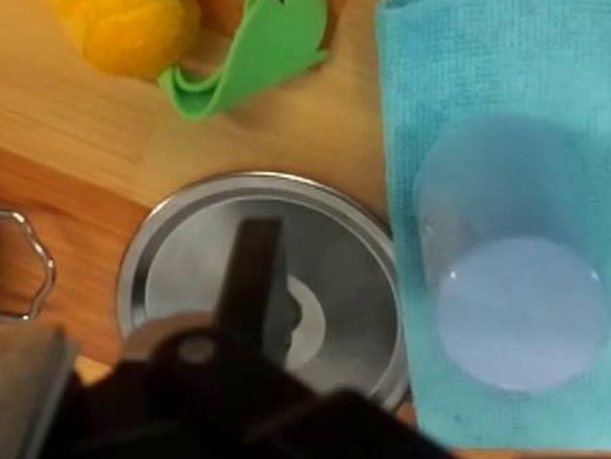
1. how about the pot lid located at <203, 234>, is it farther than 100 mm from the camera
yes
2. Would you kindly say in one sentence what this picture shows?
It shows a gripper over a wooden surface with a round metal lid, a translucent cup on a turquoise cloth, and a few other items.
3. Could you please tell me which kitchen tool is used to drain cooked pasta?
A colander.
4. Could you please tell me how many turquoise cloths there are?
There is one turquoise cloth.
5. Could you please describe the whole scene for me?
A wooden surface is seen from above, with a round metal lid near the middle and a translucent bluish cup lying on a turquoise cloth at the right. A yellow-orange object and a green leaf-shaped item are at the top left, and part of a wavy metal object is at the left edge. Dark, blurry parts of the gripper cover some of the bottom of the view.
